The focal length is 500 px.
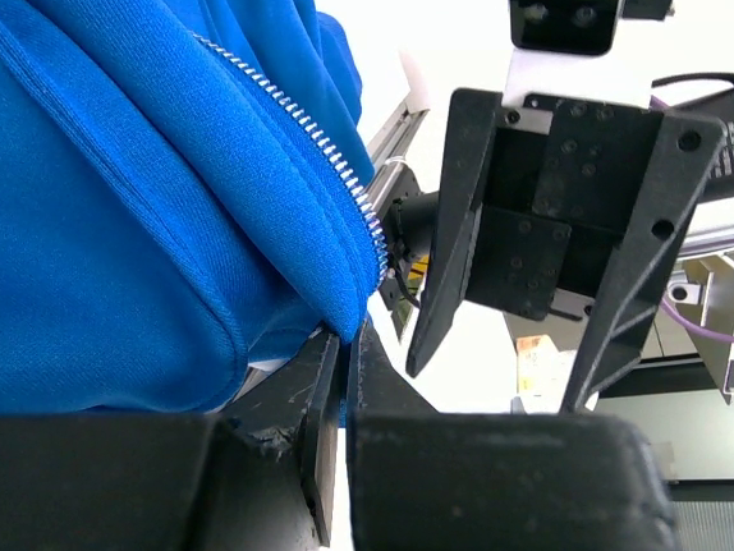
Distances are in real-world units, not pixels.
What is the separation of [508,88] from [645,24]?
57 mm

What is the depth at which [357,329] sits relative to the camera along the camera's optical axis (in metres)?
0.133

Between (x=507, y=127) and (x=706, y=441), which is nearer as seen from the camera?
(x=507, y=127)

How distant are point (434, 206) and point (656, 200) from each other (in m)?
0.319

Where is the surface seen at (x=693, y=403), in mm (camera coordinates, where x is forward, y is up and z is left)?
(3387, -873, -2231)

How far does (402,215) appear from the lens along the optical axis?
20.01 inches

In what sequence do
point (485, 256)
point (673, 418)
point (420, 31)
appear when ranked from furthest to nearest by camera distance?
point (673, 418)
point (420, 31)
point (485, 256)

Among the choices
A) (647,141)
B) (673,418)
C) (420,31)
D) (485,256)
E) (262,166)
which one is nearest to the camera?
(262,166)

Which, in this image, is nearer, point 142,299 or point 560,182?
point 142,299

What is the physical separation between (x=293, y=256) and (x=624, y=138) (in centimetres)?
15.4

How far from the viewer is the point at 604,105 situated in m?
0.203

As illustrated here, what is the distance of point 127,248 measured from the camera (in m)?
0.131

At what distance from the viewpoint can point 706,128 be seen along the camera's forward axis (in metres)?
0.182

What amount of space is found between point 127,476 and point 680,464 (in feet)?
14.928

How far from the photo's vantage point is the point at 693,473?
3.668 m

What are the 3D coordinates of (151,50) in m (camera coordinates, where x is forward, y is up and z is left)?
(0.110, 0.050, 0.048)

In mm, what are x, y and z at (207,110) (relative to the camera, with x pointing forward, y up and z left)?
(118, 39, 37)

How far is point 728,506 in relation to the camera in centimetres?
322.8

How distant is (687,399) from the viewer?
339.1 cm

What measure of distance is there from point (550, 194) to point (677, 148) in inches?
2.02

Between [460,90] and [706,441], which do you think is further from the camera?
[706,441]

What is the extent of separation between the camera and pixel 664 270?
199mm
